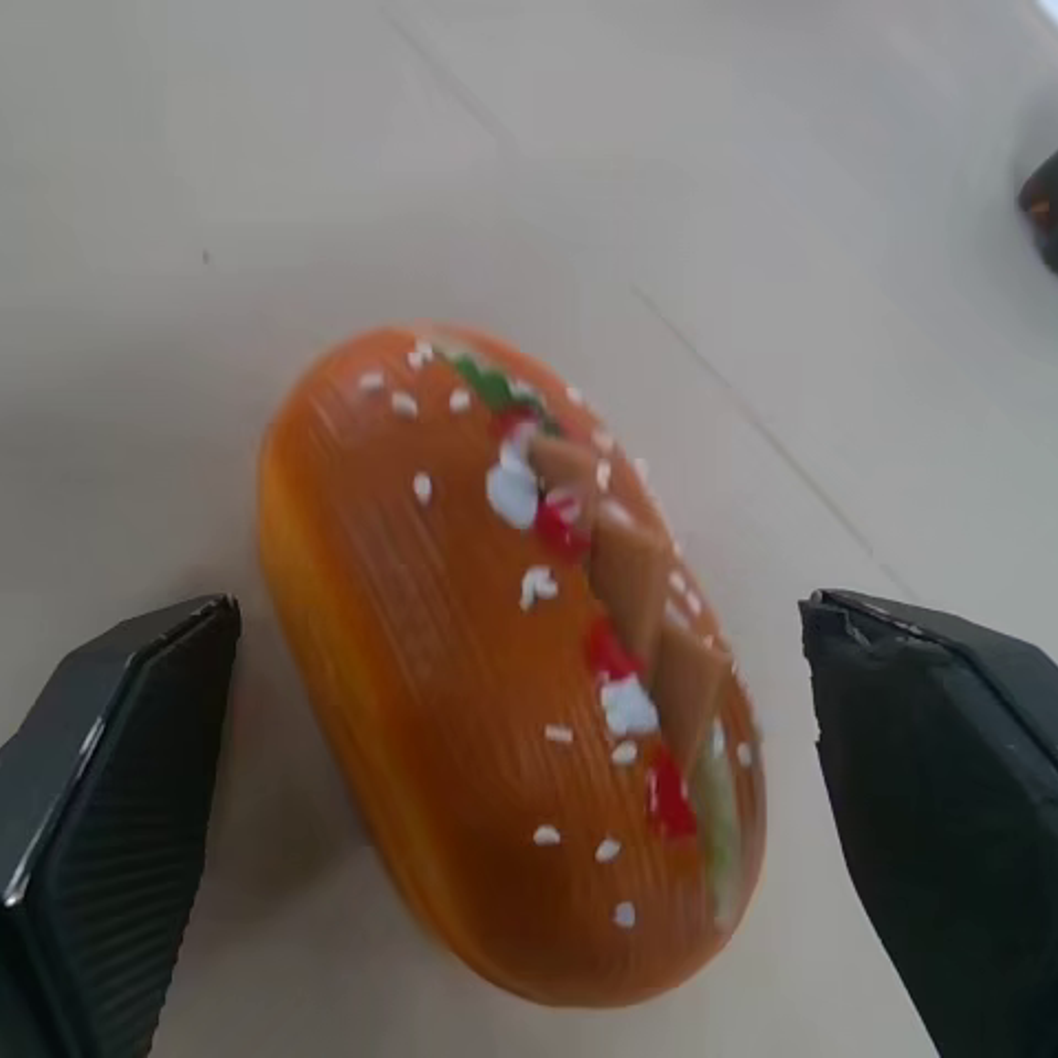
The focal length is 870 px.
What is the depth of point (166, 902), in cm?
7.4
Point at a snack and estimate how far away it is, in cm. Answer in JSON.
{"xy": [508, 675], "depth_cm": 8.2}
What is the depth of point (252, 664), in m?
0.103
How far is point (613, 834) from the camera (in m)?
0.080
